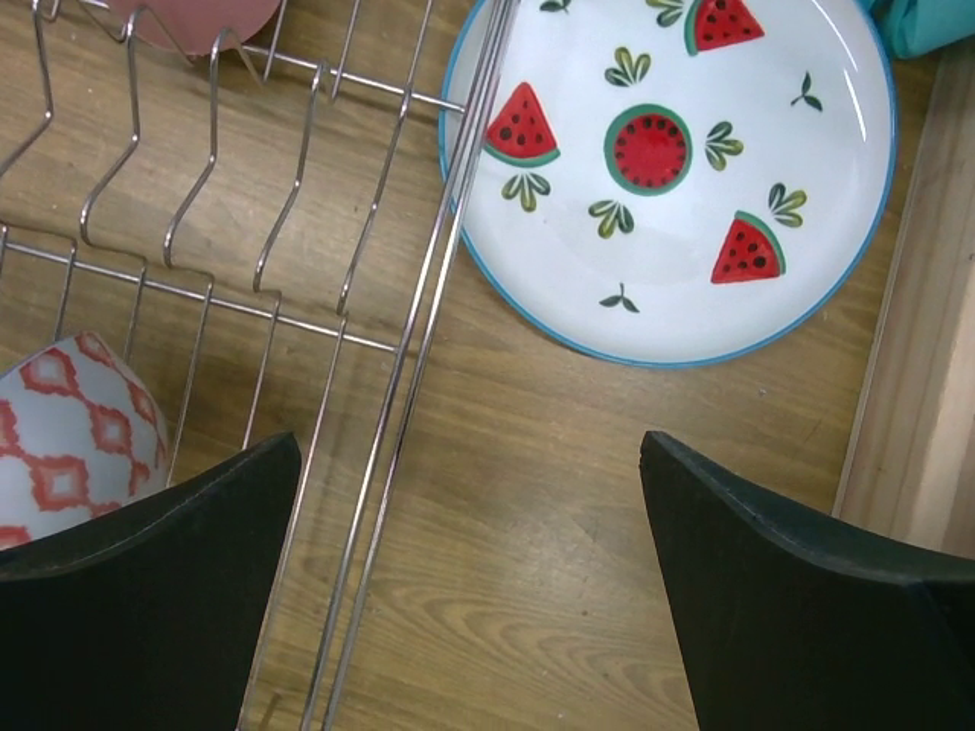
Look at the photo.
Direction to move the gripper sideways, away from the pink cup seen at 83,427: right.
Direction to move the gripper sideways, toward the plate seen at 686,163: right.
toward the plate seen at 686,163, the camera-relative depth direction for the pink cup: farther
The answer for where the plate seen at 686,163 is vertically in the image relative to the pink cup is up.
